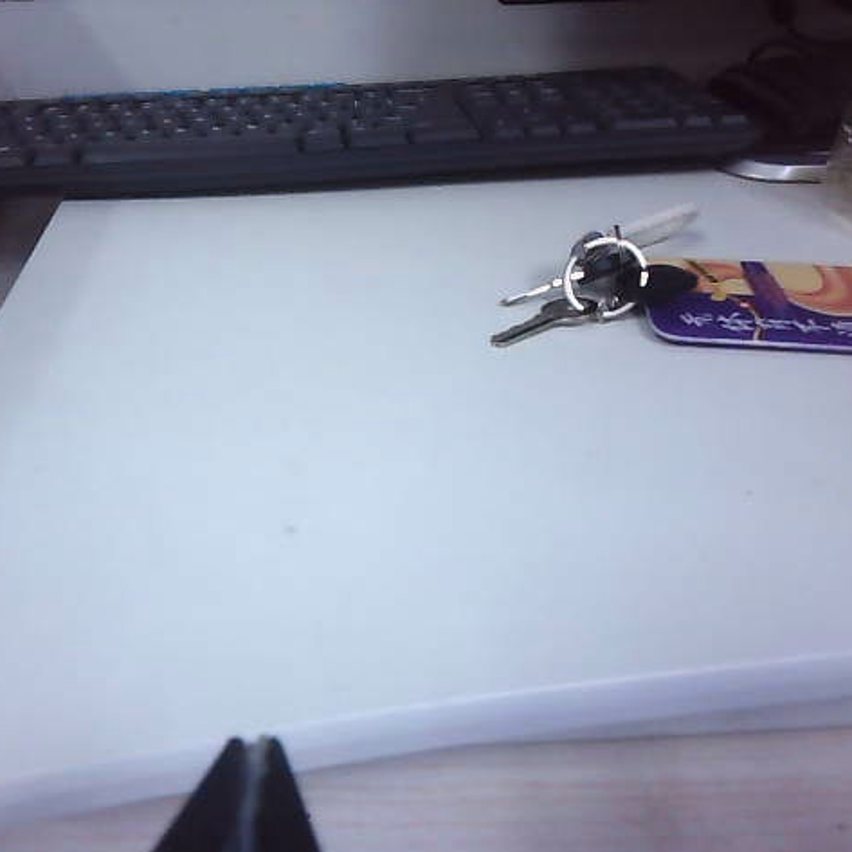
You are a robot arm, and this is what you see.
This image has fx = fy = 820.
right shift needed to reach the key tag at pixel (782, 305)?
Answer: yes
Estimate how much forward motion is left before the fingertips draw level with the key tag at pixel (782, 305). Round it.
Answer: 0.25 m
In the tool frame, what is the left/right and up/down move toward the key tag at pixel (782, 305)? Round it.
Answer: 0.18 m to the right, 0.03 m down
